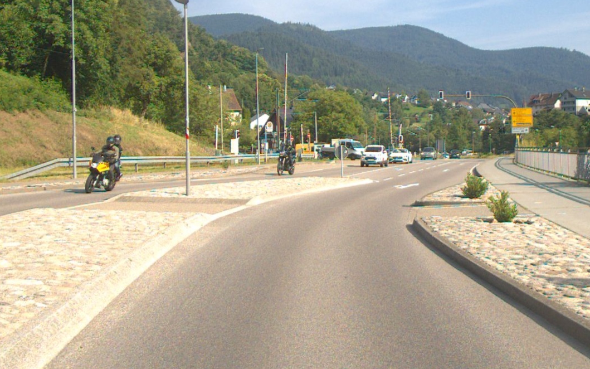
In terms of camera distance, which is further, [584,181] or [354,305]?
[584,181]

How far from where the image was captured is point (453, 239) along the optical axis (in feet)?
46.8

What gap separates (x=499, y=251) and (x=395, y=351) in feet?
18.9

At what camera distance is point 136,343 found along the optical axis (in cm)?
683

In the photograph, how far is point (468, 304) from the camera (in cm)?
875

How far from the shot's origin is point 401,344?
22.4ft

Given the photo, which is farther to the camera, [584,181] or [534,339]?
[584,181]

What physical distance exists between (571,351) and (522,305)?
78.5 inches

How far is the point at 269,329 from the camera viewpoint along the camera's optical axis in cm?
734

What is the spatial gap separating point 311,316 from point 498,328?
5.45 feet

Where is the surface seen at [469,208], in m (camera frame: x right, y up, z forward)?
(4.59, -0.61, 23.57)

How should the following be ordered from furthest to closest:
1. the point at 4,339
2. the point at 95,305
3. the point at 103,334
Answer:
the point at 95,305 → the point at 103,334 → the point at 4,339

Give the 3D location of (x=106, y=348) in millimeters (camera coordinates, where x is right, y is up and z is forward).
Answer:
(-1367, -1125, 6620)

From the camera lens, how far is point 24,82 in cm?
7044

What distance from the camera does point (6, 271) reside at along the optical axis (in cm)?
952

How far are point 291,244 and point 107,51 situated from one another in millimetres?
61480

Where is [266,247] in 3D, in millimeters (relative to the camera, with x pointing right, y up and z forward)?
(-446, -942, 14320)

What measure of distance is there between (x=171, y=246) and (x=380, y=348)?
753 cm

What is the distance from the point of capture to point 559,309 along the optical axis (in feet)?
25.7

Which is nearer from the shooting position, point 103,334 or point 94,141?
point 103,334

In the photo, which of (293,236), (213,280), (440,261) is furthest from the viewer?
(293,236)

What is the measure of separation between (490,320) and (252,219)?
13750 mm

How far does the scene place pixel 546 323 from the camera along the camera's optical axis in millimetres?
7800
